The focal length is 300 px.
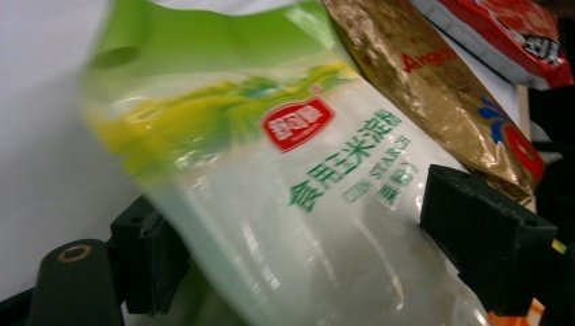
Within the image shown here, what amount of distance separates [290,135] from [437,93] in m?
0.11

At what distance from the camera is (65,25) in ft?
0.42

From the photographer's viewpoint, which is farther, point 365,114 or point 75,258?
point 365,114

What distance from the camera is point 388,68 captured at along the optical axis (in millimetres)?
167

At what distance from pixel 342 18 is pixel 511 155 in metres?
0.12

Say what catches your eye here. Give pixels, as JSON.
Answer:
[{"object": "bag", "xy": [305, 197]}]

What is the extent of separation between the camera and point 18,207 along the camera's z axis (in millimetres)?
93

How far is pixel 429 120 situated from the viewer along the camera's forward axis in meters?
0.16

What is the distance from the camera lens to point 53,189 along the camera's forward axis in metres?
0.10

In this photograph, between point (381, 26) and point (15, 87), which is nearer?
point (15, 87)

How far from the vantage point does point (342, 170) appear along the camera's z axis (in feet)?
0.31

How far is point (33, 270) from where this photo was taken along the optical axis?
8.7cm

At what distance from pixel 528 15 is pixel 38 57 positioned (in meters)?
0.38

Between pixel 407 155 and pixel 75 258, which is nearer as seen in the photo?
pixel 75 258

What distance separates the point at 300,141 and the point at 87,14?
122mm

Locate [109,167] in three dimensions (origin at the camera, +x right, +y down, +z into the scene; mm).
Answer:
(-66, 2, 109)

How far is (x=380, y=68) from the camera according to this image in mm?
168

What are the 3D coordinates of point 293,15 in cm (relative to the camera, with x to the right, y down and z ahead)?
(0.3, -8.4, 16.6)
